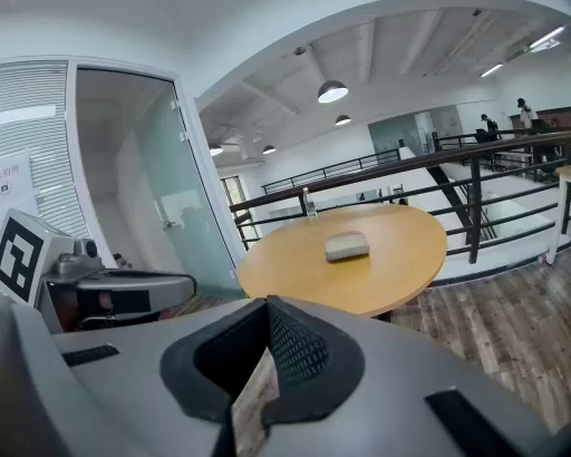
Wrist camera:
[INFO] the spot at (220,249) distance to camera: 1.6 m.
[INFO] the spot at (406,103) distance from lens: 4.3 m.
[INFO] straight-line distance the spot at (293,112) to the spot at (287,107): 0.5 m.
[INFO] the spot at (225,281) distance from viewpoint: 1.7 m.
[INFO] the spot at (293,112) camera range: 5.1 m.
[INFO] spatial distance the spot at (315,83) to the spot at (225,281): 5.5 m.
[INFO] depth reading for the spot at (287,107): 4.7 m.
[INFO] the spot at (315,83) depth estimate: 3.9 m.
